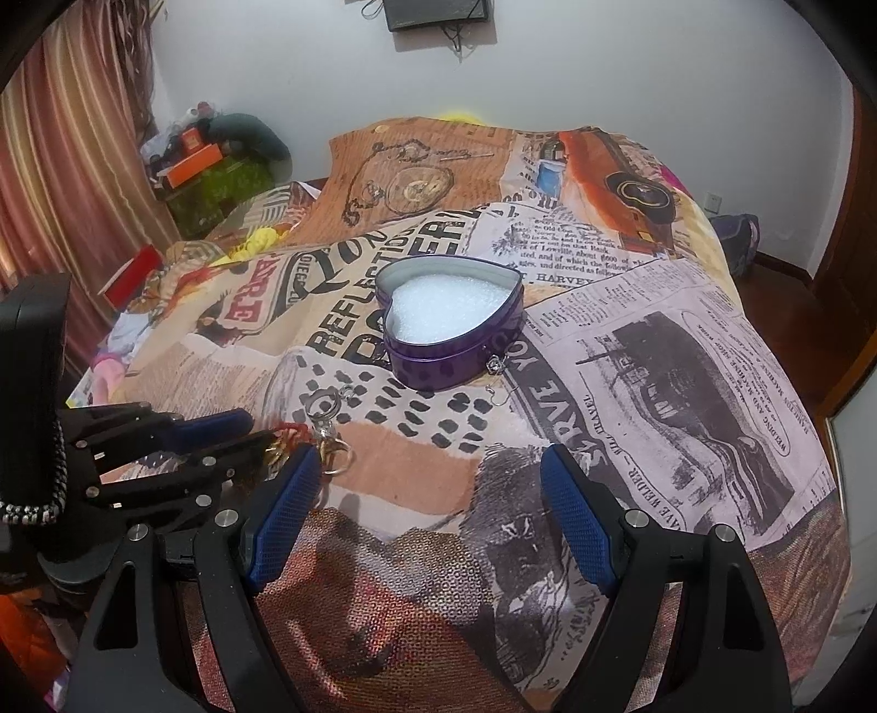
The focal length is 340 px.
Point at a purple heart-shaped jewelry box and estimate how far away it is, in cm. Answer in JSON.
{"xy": [443, 365], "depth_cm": 18.7}
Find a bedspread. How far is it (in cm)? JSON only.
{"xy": [431, 585], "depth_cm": 9.9}
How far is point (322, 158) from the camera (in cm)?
142.3
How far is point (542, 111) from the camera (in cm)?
103.2
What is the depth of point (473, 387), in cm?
19.4
